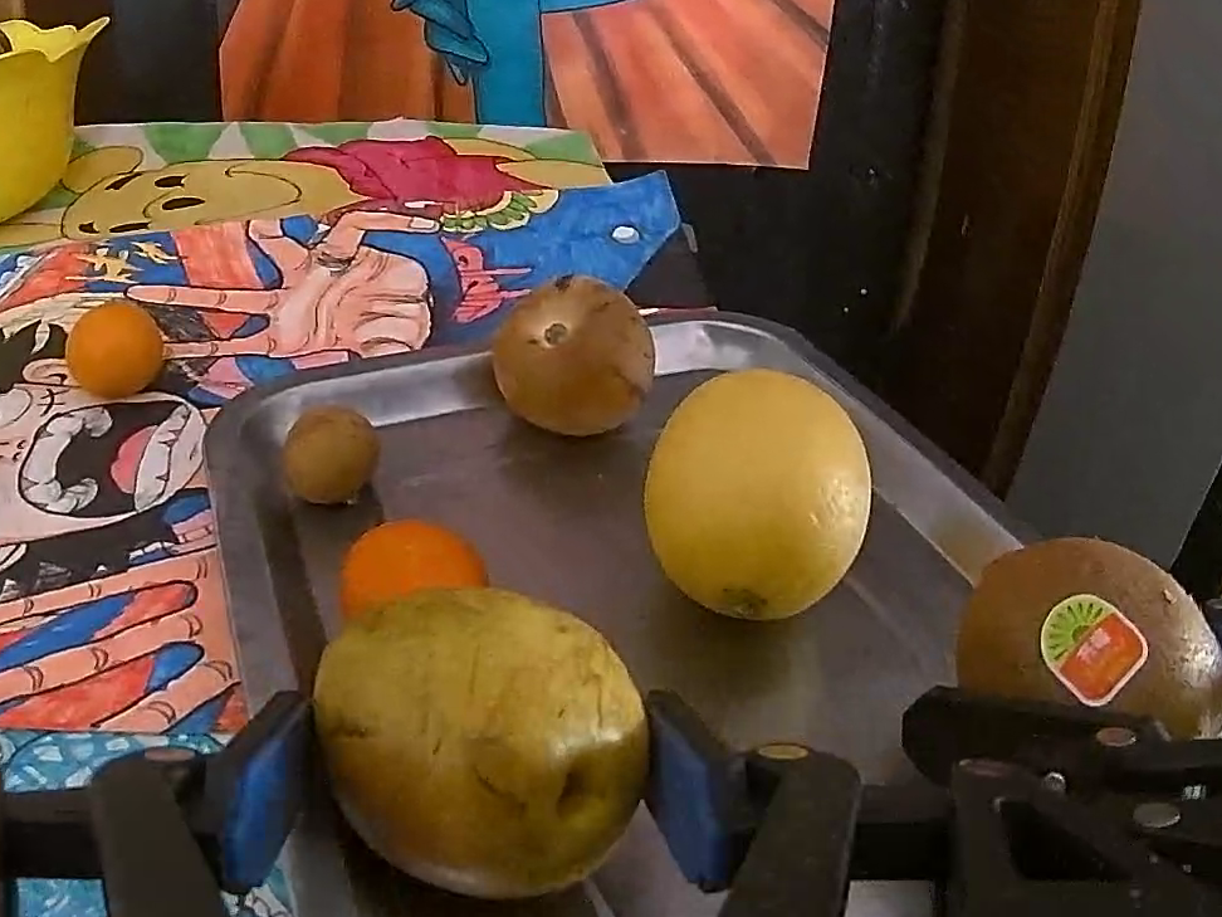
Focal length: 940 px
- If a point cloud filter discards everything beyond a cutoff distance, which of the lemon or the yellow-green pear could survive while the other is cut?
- The yellow-green pear.
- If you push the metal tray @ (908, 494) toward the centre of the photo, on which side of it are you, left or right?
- Right.
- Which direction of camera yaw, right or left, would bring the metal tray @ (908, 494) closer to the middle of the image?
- Right.
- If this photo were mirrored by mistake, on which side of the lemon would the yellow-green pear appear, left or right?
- Right.
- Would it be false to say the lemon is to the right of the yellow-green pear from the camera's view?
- No.
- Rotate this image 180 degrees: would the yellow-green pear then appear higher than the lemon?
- Yes.
